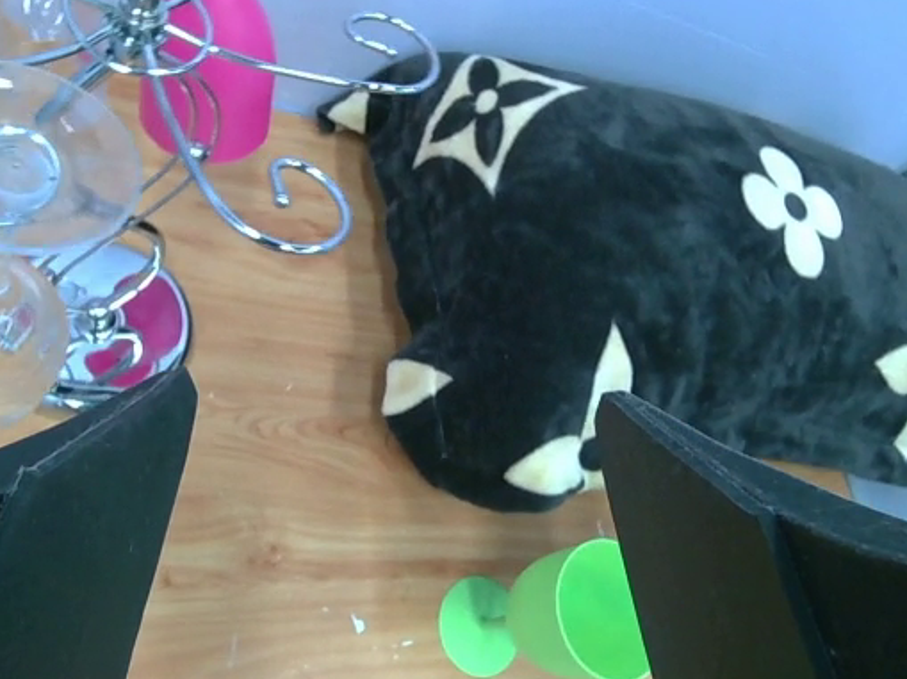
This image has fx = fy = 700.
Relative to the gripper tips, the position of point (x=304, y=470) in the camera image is lower.
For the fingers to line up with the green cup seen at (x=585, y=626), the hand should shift 13 centimetres right.
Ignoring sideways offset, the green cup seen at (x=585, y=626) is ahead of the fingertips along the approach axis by 6 centimetres.
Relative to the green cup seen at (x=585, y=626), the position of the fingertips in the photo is higher.
